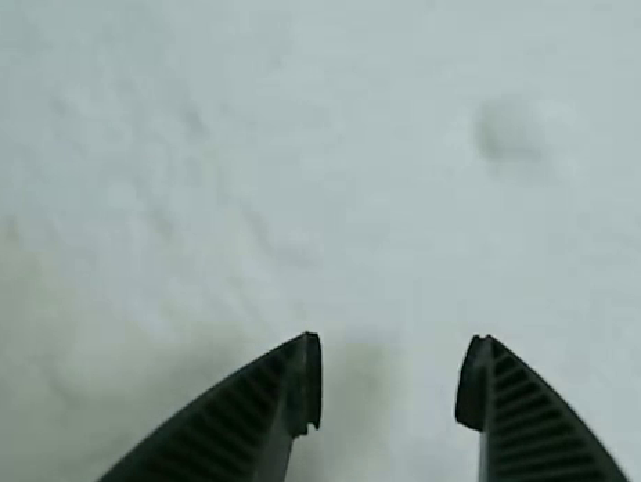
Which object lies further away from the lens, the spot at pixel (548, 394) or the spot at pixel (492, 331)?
spot at pixel (492, 331)
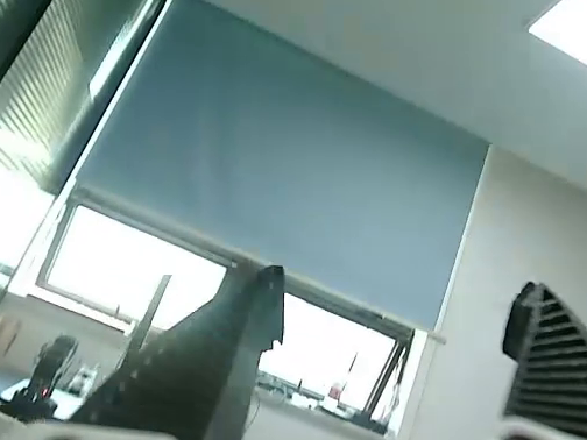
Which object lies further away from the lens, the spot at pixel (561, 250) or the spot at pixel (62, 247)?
spot at pixel (561, 250)
